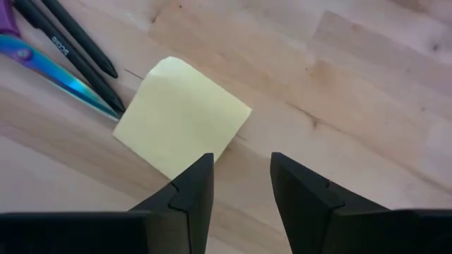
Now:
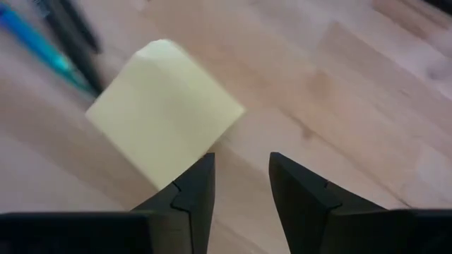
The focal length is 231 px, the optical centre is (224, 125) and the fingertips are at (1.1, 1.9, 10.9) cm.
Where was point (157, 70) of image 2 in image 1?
[169, 84]
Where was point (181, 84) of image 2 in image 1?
[193, 94]
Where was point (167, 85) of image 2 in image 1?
[180, 97]
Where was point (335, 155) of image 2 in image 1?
[344, 139]
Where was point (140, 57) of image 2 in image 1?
[153, 75]
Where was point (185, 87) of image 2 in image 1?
[196, 96]
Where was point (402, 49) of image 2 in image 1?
[401, 26]
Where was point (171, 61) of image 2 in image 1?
[182, 76]
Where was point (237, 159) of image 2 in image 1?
[250, 153]
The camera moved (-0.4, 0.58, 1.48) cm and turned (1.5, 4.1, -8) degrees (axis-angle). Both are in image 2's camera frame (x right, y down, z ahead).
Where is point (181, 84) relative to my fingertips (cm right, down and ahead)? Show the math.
Match in image 1: (193, 94)
Lens distortion: small, but the shift is too small to rely on once the turn is undone
Estimated depth ≈ 15.8 cm
Right of the camera = (x - centre x) * depth / focal length = (181 - 224) * 15.8 / 231 = -2.9 cm
Down from the camera = (y - centre y) * depth / focal length = (84 - 125) * 15.8 / 231 = -2.8 cm
Offset = (right, down, depth) - fingertips = (-2.9, -2.8, 15.8) - (1.1, 1.9, 10.9) = (-4.0, -4.7, 4.9) cm
Between the fingers? no
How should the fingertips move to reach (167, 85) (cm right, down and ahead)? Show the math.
Match in image 1: (180, 97)
Lens distortion: small
With the camera's turn undone = (180, 97) rotated by (-1.5, -4.1, 8) degrees = (167, 96)
Disparity in y = 96 - 85 = 11 px
Pixels from centre = 96 - 125 = -29 px
Depth = (focal length * move down - pixels from centre * move ahead) / disparity = (231 * 0.58 - (-29) * 1.48) / 11 = (133.98 - (-42.92)) / 11 = 176.9 / 11 = 16.1 cm
Right of the camera = (x - centre x) * depth / focal length = (167 - 224) * 16.1 / 231 = -4.0 cm
Down from the camera = (y - centre y) * depth / focal length = (85 - 125) * 16.1 / 231 = -2.8 cm
Offset = (right, down, depth) - fingertips = (-4.0, -2.8, 16.1) - (1.1, 1.9, 10.9) = (-5.1, -4.7, 5.2) cm
Between the fingers? no
